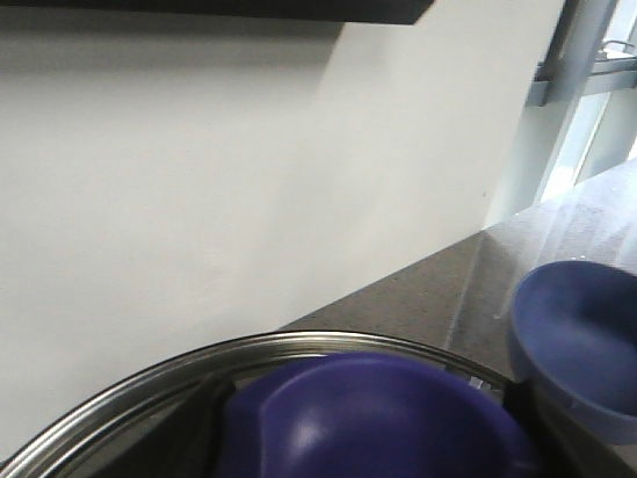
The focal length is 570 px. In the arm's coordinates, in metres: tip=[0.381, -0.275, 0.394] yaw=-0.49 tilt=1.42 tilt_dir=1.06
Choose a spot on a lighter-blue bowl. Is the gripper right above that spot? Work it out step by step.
Lighter-blue bowl: at (578, 318)
Spot straight below the gripper: (370, 417)
Gap right in the image ≈ 0.192 m
Gap up in the image ≈ 0.285 m
Image right, in the arm's axes = (cos(yaw), sin(yaw)) = (cos(-0.49), sin(-0.49)) = (0.882, -0.471)
Image up, in the arm's axes = (-sin(yaw), cos(yaw)) = (0.471, 0.882)
Move = gap right * image right + gap up * image up = 0.192 * (0.882, -0.471) + 0.285 * (0.471, 0.882) = (0.304, 0.161) m
Goal = tip + move = (0.381, -0.275) + (0.304, 0.161) = (0.685, -0.114) m
Distance to move = sqrt(0.304^2 + 0.161^2) = 0.344 m
Lined up (within 0.02 m)? 0.344 >= 0.02, so no
